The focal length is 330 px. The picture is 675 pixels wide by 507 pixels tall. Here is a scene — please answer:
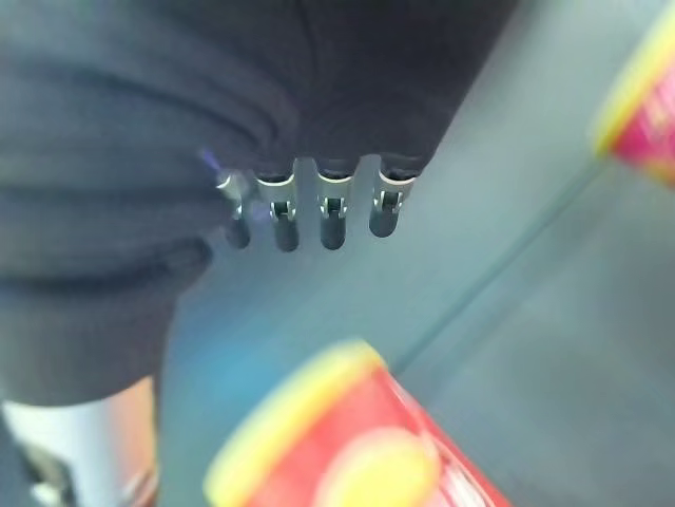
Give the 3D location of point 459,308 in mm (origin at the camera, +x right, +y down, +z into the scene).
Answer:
(125, 35, 303)

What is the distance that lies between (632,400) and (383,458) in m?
0.262

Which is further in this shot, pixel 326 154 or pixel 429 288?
pixel 429 288

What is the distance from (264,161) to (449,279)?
0.281 m

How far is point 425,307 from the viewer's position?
31.0 cm

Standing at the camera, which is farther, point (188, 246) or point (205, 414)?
point (205, 414)

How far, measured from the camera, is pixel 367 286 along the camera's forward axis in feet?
1.084

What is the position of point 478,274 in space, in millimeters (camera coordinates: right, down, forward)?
(145, 4, 309)

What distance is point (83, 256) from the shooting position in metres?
0.055

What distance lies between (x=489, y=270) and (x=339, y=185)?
232mm

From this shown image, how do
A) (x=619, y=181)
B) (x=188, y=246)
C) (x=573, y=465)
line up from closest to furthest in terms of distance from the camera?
(x=188, y=246) → (x=573, y=465) → (x=619, y=181)

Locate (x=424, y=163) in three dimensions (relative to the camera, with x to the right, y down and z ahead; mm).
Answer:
(32, -33, 105)

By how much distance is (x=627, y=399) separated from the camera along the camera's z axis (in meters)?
0.249

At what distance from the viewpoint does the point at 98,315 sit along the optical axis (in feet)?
0.203

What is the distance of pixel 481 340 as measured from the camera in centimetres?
28.9

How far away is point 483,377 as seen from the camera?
27.8 cm

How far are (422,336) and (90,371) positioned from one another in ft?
0.901

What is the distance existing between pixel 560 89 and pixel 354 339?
0.346m

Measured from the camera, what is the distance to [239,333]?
0.345m

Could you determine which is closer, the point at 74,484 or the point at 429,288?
the point at 74,484

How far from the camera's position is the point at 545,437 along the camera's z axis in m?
0.253

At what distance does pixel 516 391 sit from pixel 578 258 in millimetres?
131

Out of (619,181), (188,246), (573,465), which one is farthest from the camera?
(619,181)
